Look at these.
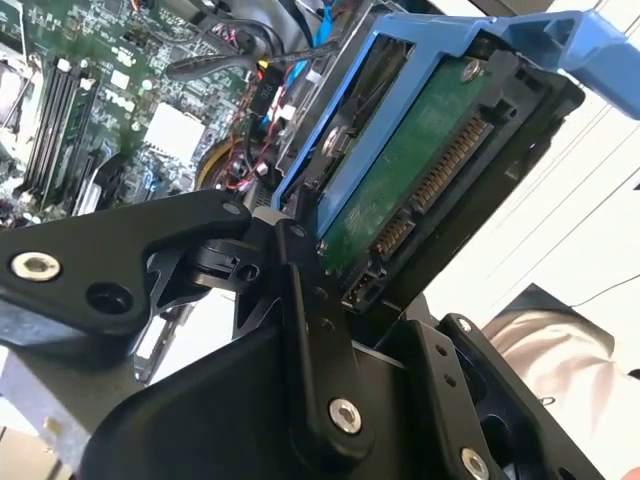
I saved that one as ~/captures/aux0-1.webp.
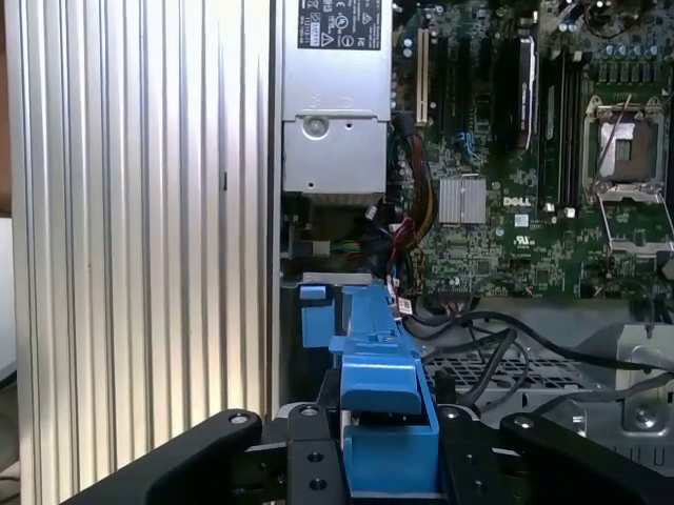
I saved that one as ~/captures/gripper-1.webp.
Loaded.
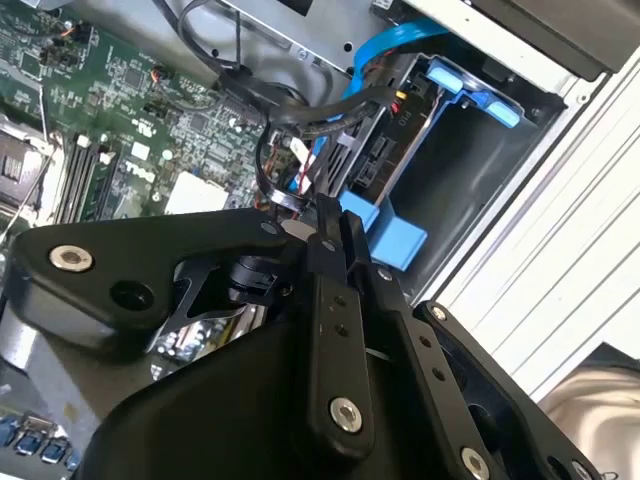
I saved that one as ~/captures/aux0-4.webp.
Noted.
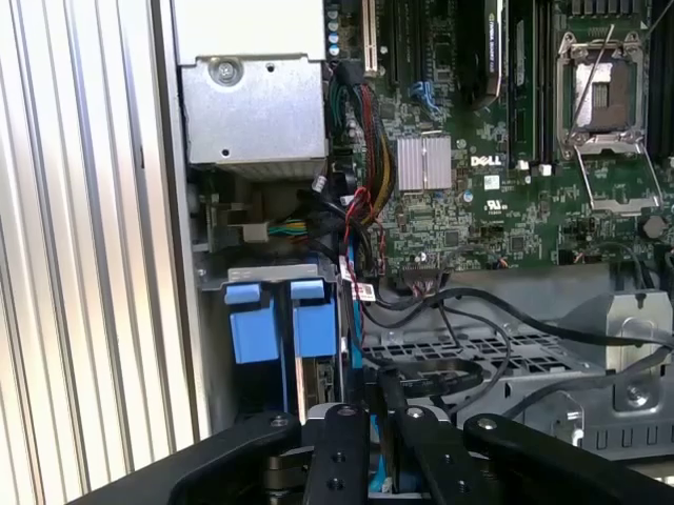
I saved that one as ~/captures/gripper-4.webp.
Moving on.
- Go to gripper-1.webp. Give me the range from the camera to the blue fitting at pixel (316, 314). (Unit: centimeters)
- 26.6 cm.
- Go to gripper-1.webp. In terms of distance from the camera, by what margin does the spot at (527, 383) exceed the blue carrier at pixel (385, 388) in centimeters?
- 23.6 cm.
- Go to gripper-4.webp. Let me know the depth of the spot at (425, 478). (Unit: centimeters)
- 7.9 cm.
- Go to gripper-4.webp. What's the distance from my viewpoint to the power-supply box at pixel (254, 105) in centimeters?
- 18.8 cm.
